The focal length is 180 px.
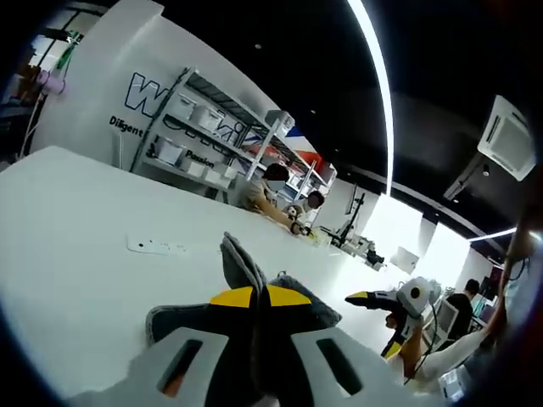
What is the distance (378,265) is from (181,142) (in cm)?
374.4

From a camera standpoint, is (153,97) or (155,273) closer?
(155,273)

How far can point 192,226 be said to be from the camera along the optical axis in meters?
0.532

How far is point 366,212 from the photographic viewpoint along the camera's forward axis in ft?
15.736

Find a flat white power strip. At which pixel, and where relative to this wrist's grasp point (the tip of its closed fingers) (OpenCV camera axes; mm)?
(157,247), offset (-233, 40, 198)

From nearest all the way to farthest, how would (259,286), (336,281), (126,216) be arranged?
(259,286), (126,216), (336,281)

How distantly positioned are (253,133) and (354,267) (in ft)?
9.349

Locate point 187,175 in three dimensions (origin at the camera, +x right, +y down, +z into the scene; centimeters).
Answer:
(-99.2, -36.1, 202.3)

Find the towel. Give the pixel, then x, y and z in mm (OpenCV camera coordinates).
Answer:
(242, 263), at (-18, 42, 122)

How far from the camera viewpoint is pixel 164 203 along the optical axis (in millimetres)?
588

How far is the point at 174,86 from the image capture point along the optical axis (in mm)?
1793

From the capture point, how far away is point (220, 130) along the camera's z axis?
274.8 cm

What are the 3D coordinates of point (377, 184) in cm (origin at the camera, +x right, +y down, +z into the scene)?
(336.9, -61.7, 473.9)

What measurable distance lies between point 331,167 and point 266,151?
7.449 ft

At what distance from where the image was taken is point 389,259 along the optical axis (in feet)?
12.912

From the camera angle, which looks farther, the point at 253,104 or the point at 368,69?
the point at 253,104

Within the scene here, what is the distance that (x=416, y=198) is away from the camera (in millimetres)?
3902

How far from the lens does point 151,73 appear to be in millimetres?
1461

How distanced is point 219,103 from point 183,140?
0.780 metres
